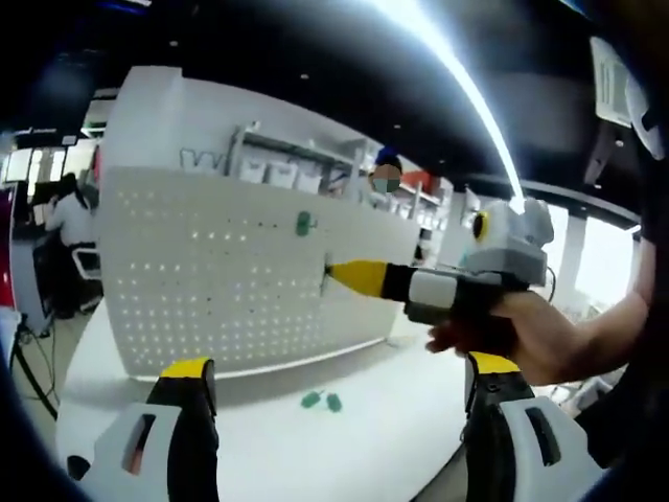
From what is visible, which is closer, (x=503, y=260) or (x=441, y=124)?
(x=503, y=260)

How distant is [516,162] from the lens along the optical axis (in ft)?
8.946

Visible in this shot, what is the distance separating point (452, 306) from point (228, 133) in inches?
115.83

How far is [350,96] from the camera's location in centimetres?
234.7

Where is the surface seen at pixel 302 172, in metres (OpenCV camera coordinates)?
(-0.382, -0.917, 2.299)

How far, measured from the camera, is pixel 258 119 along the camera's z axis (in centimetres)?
235.3

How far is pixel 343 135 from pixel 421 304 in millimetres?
3561

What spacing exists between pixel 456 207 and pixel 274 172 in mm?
4539

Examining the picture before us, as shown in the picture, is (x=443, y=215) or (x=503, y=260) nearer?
(x=503, y=260)

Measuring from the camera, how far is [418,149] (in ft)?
11.504

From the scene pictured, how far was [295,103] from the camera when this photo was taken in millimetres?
2537

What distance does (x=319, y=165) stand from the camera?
9.931 feet

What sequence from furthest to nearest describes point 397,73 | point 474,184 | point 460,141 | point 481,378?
point 474,184, point 460,141, point 397,73, point 481,378

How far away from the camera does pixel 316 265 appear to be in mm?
426

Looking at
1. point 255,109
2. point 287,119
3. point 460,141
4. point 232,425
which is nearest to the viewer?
point 232,425

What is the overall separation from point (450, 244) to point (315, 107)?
4185mm

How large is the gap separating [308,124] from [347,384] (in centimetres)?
320.5

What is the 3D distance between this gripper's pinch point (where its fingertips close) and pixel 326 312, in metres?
0.360

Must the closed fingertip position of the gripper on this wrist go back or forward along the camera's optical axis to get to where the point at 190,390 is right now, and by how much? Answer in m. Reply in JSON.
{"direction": "back", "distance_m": 0.064}

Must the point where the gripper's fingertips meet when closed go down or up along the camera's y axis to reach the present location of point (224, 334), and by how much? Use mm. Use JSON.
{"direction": "down", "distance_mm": 89}

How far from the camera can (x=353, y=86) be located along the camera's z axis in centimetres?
212.9

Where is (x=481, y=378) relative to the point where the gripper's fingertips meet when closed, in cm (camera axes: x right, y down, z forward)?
(6.8, 0.5, -5.0)

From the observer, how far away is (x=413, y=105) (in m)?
2.311

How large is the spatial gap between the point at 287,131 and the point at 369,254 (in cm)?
281.8

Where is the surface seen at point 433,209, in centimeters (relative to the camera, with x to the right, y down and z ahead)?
(208.5, -100.6, 446.8)

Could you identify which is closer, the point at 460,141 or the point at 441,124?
the point at 441,124

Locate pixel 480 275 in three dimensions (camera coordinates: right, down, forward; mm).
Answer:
(102, 14, 136)
